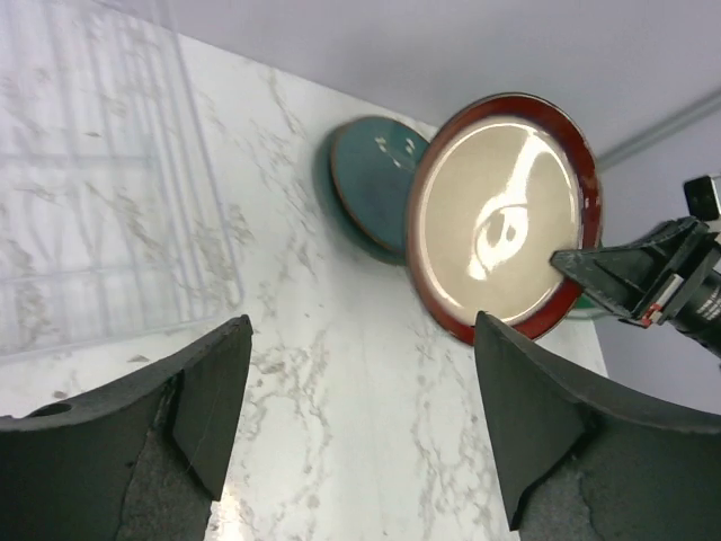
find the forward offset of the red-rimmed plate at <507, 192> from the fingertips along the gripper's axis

8.0 inches

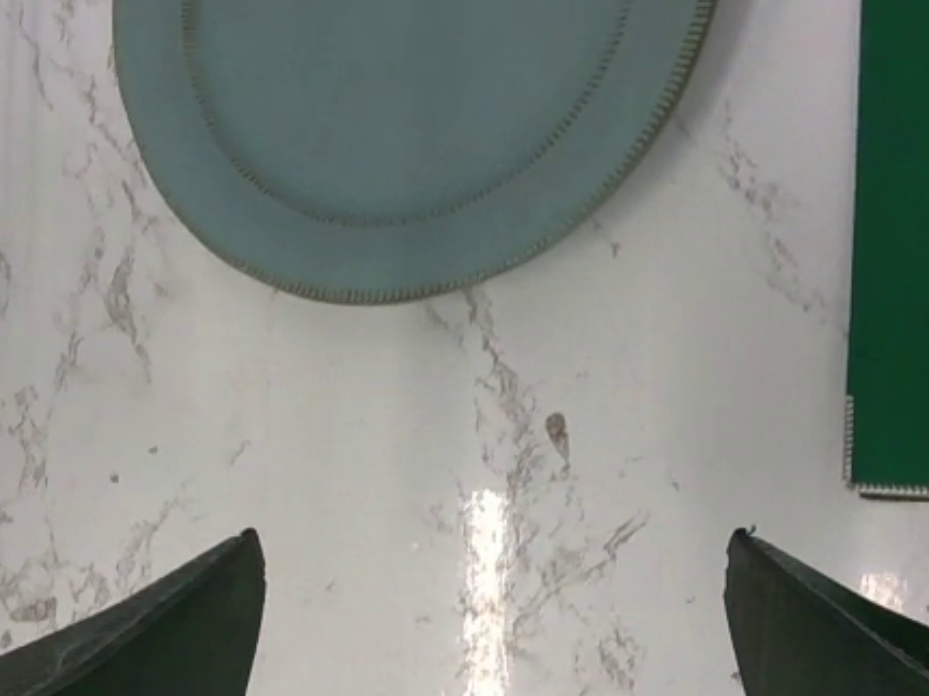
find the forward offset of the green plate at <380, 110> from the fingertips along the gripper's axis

7.5 inches

